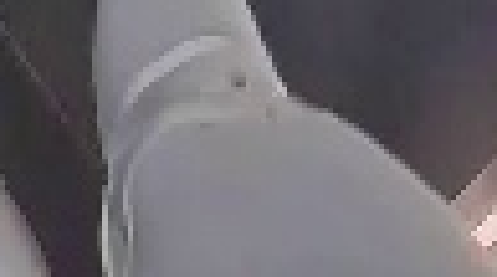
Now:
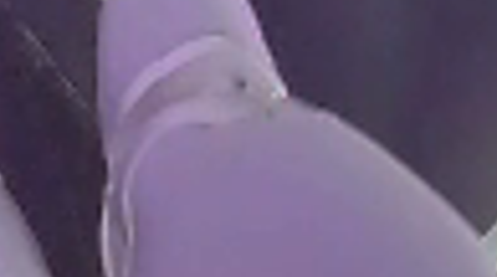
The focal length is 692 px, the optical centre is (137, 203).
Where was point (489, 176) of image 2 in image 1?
[442, 168]
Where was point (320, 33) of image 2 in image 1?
[273, 14]
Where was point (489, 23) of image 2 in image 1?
[442, 12]
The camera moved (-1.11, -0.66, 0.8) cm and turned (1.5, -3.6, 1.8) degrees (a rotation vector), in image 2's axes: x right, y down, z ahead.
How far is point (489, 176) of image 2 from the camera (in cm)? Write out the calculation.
In image 1: (442, 168)
Lens distortion: too large to triangulate
Estimated depth ≈ 123.2 cm
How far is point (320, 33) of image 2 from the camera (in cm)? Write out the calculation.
In image 1: (273, 14)
Lens distortion: too large to triangulate
Estimated depth ≈ 110.1 cm
